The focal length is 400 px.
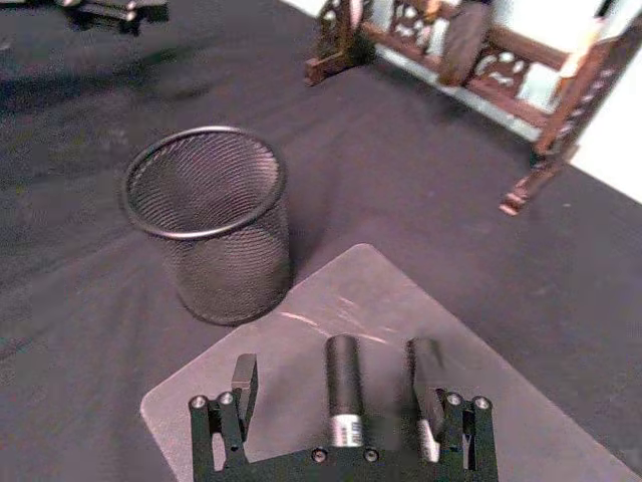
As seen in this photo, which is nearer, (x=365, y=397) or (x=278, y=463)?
(x=278, y=463)

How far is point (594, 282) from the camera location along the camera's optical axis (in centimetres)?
28.8

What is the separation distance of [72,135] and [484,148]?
398mm

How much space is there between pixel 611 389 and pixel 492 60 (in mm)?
255

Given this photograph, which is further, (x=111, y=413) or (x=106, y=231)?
(x=106, y=231)

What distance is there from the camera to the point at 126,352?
0.250 m

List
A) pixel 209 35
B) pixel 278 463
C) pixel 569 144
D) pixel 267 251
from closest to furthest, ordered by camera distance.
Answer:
1. pixel 278 463
2. pixel 267 251
3. pixel 569 144
4. pixel 209 35

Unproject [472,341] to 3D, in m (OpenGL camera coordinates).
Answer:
(0.102, -0.066, -0.259)

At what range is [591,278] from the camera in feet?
0.951

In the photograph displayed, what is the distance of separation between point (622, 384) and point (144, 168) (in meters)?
0.317

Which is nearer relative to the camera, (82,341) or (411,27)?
(82,341)

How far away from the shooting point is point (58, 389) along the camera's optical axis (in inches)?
9.28

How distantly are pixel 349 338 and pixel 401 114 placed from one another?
0.262 meters

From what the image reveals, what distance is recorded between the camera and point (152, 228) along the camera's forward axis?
0.611ft

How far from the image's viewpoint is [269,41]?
495mm

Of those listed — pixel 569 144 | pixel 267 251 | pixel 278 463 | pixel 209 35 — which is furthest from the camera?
pixel 209 35

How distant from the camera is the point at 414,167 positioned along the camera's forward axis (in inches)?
14.21

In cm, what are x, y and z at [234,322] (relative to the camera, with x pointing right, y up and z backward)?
(-5.5, -5.4, -26.0)

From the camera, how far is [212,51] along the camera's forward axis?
0.479 metres

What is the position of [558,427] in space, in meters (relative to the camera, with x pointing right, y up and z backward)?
(0.140, -0.108, -0.228)

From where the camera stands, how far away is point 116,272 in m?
0.286

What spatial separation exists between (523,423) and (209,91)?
40.9 cm

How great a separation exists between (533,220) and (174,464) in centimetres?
31.2
